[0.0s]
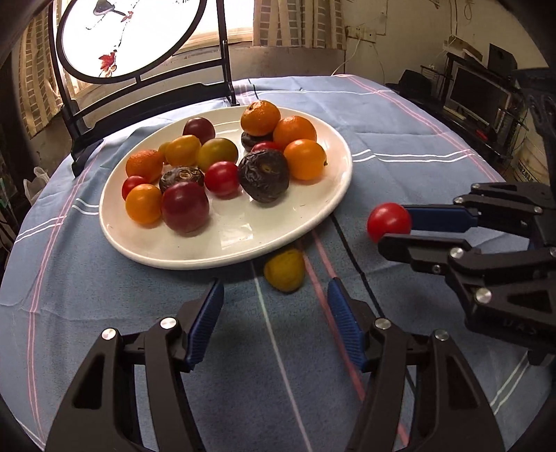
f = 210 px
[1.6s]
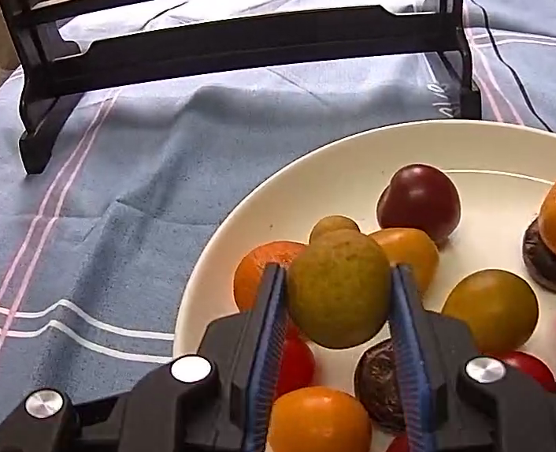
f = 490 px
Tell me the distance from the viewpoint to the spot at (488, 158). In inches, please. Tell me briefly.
About 10.1 inches from the camera.

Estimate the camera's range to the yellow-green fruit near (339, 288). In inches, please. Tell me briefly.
Looks like 4.3 inches.

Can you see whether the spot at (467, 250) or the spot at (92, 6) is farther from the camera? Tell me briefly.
It's the spot at (92, 6).

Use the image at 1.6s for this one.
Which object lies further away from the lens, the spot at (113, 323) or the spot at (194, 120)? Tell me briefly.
The spot at (194, 120) lies farther out.

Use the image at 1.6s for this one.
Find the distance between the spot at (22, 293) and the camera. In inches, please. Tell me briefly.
10.1 inches from the camera.

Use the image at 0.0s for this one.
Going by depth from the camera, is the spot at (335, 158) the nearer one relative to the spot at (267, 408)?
no

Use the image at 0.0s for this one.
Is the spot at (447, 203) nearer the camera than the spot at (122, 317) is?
no

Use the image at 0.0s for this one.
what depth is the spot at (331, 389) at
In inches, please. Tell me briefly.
Maybe 3.6 inches.

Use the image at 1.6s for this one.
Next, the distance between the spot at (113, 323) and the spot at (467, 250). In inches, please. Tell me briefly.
My estimate is 7.3 inches.

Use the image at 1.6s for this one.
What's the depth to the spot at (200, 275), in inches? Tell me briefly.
Roughly 8.4 inches.

